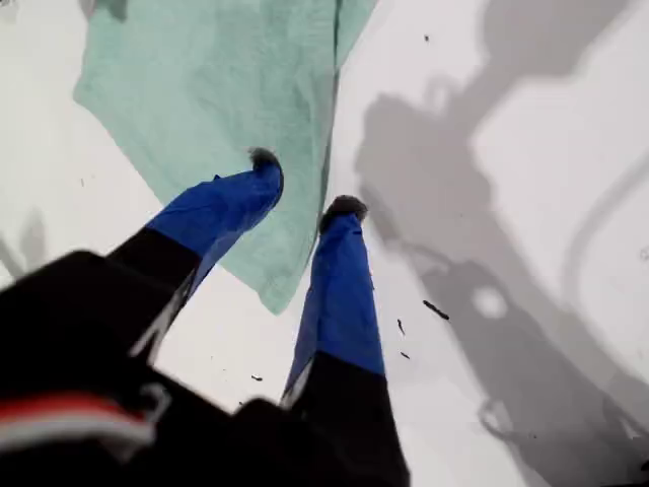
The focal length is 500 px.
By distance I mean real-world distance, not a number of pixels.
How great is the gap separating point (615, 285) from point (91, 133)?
1.228 ft

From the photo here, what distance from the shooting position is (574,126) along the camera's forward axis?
201 millimetres

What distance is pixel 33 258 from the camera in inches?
19.78

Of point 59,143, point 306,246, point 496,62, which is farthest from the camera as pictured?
point 59,143

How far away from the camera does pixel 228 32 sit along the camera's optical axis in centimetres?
28.8

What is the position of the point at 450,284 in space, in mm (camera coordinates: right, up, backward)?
(63, -20, -244)

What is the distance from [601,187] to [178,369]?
1.067 feet

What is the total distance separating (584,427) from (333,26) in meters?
0.22

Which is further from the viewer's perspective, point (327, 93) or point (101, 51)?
point (101, 51)

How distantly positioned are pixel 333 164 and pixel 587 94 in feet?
0.40

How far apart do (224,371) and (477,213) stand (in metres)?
0.23

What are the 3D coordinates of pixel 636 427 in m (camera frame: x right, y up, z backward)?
(0.131, -0.077, -0.209)

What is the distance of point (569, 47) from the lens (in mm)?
196

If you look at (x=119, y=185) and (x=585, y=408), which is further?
(x=119, y=185)

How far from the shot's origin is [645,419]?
0.21 meters

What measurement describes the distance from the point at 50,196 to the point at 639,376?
0.47 metres

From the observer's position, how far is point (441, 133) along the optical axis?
23.2 centimetres

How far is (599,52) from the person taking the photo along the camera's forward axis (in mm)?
191

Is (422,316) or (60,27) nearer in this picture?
(422,316)

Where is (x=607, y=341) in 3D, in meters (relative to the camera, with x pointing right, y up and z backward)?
(0.119, -0.041, -0.209)

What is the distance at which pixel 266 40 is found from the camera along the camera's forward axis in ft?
0.90

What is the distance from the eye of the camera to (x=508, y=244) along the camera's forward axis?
0.22 meters

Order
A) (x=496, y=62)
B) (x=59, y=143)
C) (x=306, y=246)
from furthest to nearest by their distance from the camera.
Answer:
(x=59, y=143)
(x=306, y=246)
(x=496, y=62)
